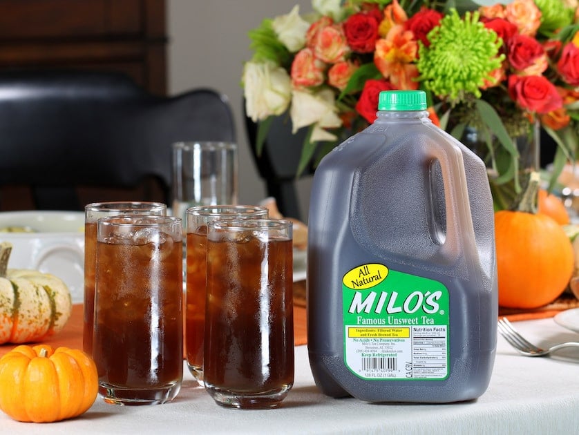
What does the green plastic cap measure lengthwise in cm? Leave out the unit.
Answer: 4
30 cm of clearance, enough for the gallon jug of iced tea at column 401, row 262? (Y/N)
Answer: Y.
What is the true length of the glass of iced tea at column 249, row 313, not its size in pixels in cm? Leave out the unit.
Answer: 16
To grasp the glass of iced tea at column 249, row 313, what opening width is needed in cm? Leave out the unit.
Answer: 7
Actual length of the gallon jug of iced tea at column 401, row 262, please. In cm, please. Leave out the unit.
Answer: 26
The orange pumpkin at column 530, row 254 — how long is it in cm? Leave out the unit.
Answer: 15
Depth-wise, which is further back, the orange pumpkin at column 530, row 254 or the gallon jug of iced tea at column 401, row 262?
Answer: orange pumpkin
